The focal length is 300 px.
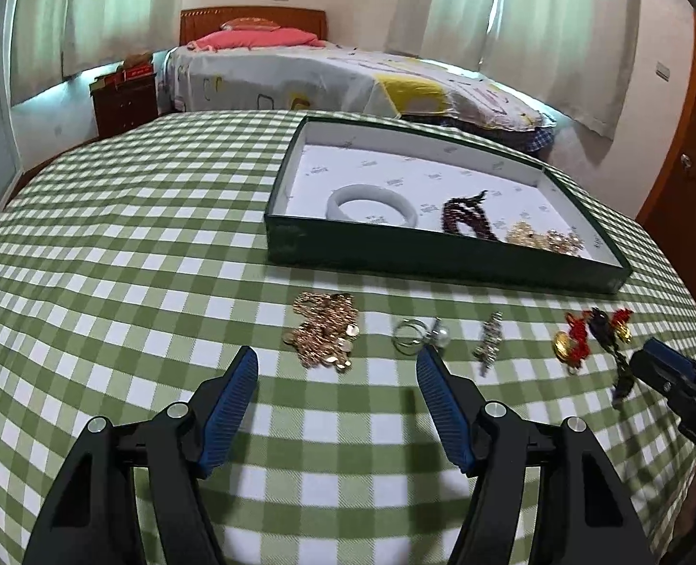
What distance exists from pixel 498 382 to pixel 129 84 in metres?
2.197

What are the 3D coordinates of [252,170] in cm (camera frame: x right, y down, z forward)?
(-9.2, -10.8, 26.1)

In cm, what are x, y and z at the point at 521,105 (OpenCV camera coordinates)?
(88.9, -88.8, 111.8)

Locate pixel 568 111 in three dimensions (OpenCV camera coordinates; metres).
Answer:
(1.238, -0.936, 1.100)

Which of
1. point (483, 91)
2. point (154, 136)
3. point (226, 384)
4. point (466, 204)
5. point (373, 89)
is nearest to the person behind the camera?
point (226, 384)

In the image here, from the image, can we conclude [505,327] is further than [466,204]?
No

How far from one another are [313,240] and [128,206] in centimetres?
18.3

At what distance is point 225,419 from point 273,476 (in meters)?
0.041

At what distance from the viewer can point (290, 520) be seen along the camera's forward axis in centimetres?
8.6

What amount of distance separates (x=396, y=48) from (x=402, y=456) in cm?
238.7

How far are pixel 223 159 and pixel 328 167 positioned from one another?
0.371ft

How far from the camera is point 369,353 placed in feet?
0.479

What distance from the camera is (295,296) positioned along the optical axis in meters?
0.164

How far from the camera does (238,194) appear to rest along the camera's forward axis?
23.0 centimetres

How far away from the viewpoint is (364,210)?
231mm

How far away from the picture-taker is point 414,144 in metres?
0.321

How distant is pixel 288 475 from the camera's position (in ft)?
0.326

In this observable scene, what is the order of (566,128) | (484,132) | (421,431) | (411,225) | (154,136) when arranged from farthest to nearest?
(566,128) → (484,132) → (154,136) → (411,225) → (421,431)

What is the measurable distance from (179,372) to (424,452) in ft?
0.389

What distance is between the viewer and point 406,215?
0.230 m

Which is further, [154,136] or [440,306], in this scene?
[154,136]

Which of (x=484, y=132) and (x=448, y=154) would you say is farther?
(x=484, y=132)

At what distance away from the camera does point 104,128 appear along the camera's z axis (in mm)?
1232
